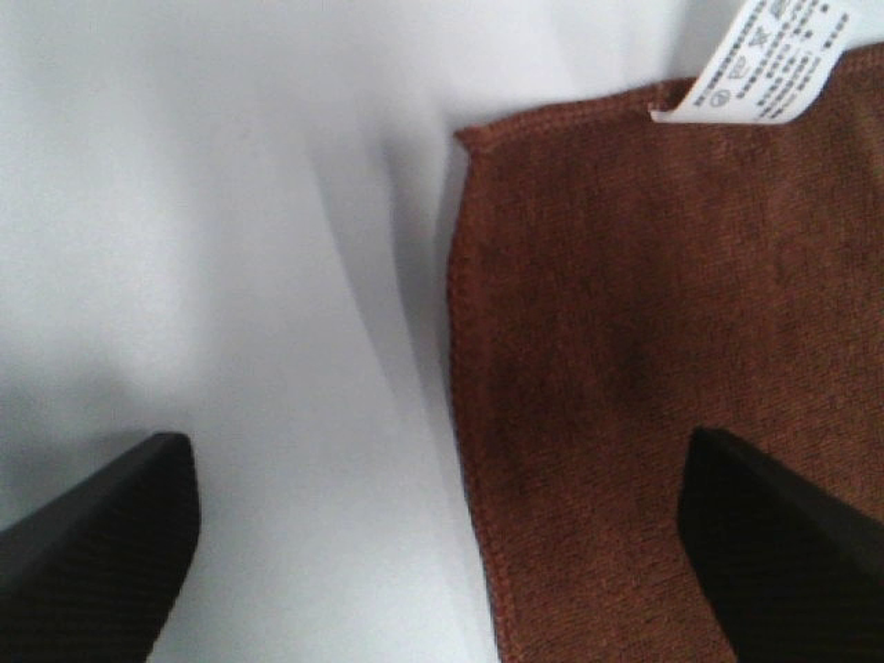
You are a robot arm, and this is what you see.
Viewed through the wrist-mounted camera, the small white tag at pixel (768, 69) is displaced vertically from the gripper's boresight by 7 cm up.
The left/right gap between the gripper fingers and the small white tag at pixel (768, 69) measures 6 cm right.
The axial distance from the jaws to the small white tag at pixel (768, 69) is 3 cm.
